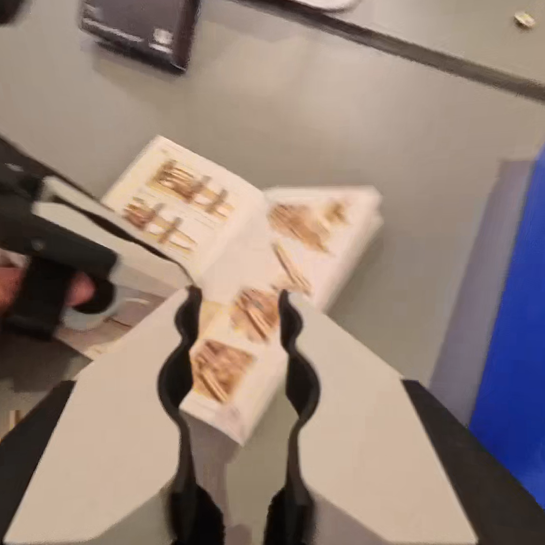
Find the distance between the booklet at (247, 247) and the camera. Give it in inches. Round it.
Its depth is about 11 inches.
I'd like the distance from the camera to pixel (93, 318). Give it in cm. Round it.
That's 23 centimeters.
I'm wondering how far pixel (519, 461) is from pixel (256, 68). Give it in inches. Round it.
They're about 14 inches apart.
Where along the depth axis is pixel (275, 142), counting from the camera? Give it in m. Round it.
The depth is 0.35 meters.
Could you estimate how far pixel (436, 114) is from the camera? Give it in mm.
I'd estimate 381 millimeters.
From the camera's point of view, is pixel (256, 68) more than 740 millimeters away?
No.
